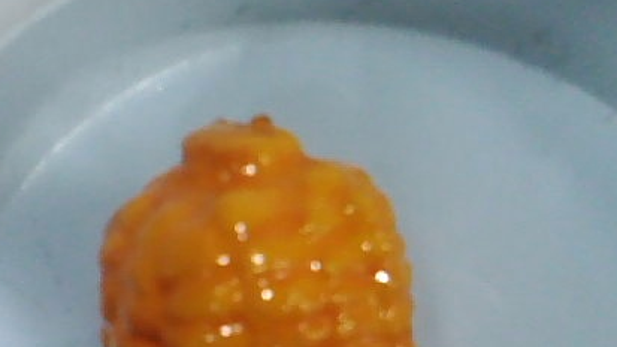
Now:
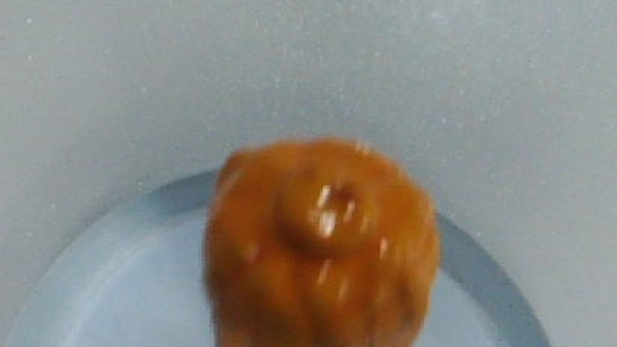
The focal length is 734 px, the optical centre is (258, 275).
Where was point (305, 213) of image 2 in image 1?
moved
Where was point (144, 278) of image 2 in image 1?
[97, 182]
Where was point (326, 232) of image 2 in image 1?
moved
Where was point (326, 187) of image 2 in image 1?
moved
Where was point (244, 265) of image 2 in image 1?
moved
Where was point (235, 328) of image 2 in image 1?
moved
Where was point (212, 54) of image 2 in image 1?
out of view
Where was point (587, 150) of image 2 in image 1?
out of view
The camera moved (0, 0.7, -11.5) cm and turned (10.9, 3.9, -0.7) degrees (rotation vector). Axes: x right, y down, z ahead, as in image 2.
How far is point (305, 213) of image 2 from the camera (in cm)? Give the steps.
Same point in image 1: it moved, so can't triangulate
Depth: about 17.3 cm
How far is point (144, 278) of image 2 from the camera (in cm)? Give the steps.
Same point in image 1: (97, 182)
Lens distortion: small
With the camera's turn undone = (97, 182) rotated by (-10.9, -3.9, 0.7) degrees = (45, 320)
Disparity in x = 45 - 144 = -99 px
Pixels from centre = 45 - 258 = -213 px
Depth = (focal length * move right - pixels from centre * move ahead) / disparity = (734 * 0 - (-213) * (-11.5)) / (-99) = (0 - 2449.5) / (-99) = -2449.5 / (-99) = 24.7 cm
